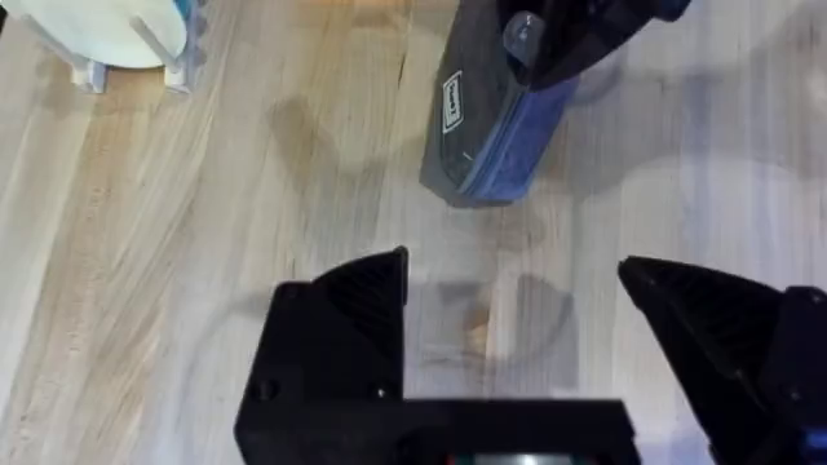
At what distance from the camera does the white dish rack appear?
35.1 centimetres
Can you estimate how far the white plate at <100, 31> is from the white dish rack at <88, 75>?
4.2 centimetres
